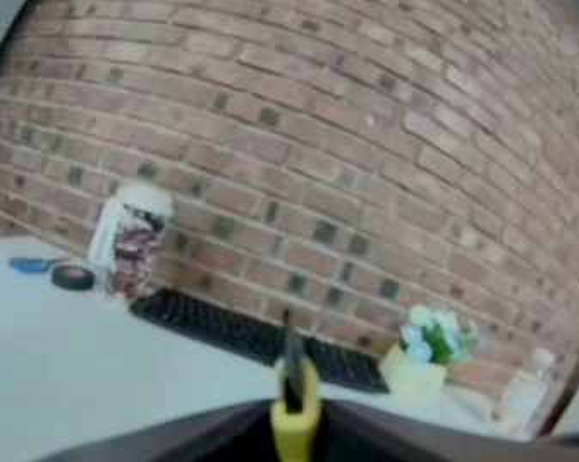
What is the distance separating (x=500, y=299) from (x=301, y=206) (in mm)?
559

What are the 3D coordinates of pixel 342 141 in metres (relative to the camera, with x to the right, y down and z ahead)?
(0.103, -0.177, 0.501)

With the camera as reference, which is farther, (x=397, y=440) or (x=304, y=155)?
(x=304, y=155)

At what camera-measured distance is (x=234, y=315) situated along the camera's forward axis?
0.449 meters

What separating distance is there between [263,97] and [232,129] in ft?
0.290

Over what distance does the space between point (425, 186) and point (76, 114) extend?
767mm

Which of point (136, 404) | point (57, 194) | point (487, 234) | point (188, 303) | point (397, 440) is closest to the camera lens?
point (397, 440)

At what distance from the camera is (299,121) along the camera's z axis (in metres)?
0.495

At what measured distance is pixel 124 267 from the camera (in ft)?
1.154

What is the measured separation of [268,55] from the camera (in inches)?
19.25

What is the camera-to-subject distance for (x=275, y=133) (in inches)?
19.40

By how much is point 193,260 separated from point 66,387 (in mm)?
331

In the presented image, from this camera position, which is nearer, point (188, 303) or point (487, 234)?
point (188, 303)

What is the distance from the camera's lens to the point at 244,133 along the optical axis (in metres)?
0.489

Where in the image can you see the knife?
(294, 423)

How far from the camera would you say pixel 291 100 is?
0.493m

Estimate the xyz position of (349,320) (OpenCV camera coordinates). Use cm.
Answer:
(12.6, 18.4, 50.8)

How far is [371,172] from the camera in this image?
0.506 m
